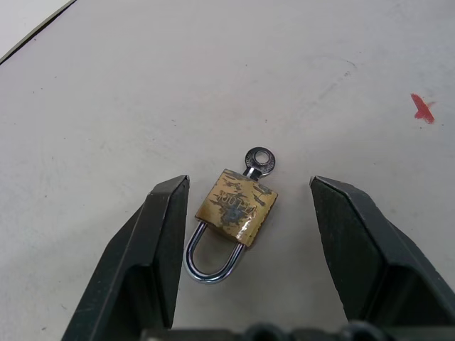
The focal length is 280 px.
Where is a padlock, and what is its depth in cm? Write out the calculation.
Pixel: (236, 207)
Endpoints: (193, 278), (270, 151)
Apparent size = sqrt((270 - 193)**2 + (278 - 151)**2) = 149 px
Actual size ~ 5.9 cm
Depth = focal length * actual size / apparent size = 280 * 5.9 / 149 = 11.1 cm
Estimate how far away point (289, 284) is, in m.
0.10
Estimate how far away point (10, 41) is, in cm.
18.7
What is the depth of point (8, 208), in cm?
12.8
